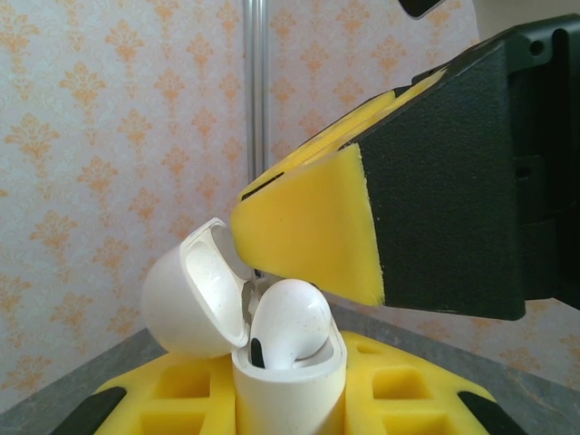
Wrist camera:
What's the distance to the white case @ (290,394) from the camera position?
1: 5.4 centimeters
2: 10.3 centimeters
1
Range to the point at (118,72)?
1: 50.8 centimeters
2: 106.7 centimeters
3: 73.6 centimeters
4: 154.7 centimeters
1
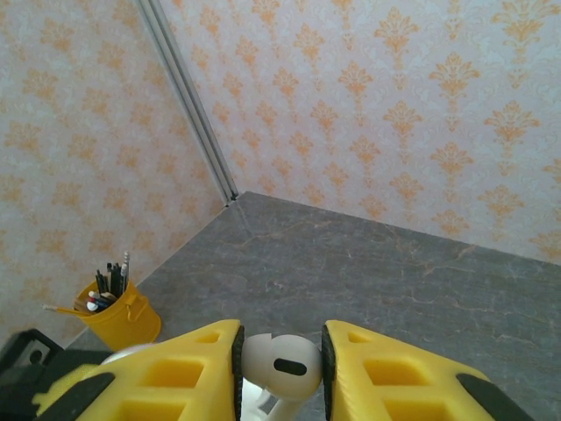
What's the distance to the white earbud @ (278,361) from the camera position?
1: 4.3 centimeters
2: 6.0 centimeters
3: 12.1 centimeters
4: 8.5 centimeters
4
Range to the point at (334,215)?
1: 73.4 centimeters
2: 118.3 centimeters
1
